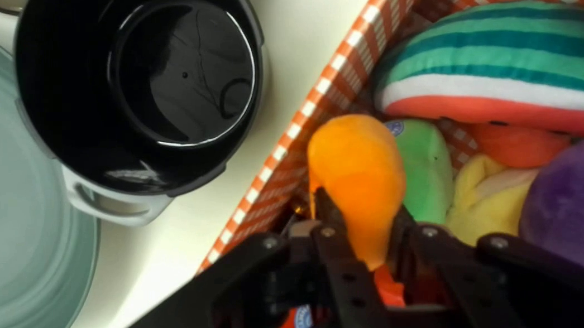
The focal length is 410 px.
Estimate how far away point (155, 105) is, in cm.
26.0
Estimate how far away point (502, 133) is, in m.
0.203
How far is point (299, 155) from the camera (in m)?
0.184
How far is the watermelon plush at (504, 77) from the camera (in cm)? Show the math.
Actual size: about 5.2 cm
Endpoints: (500, 123), (513, 1)
Size in the image = sqrt((513 - 500)^2 + (123 - 1)^2) = 123 px
Depth = focal length * actual size / size in the image = 410 * 5.2 / 123 = 17.3 cm
